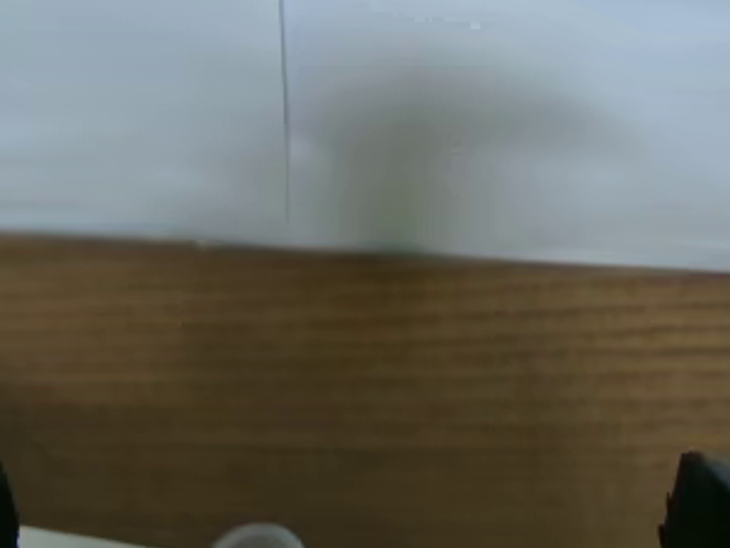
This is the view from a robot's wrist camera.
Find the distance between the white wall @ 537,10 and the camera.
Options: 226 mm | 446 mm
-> 226 mm
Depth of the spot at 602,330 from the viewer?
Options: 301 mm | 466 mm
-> 301 mm
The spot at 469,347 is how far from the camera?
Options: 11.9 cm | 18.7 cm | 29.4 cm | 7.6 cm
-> 29.4 cm
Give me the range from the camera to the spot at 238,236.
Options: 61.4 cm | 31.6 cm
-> 31.6 cm
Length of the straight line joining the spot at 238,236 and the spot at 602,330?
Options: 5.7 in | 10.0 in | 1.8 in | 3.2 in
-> 5.7 in
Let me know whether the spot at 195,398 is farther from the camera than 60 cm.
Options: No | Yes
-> No
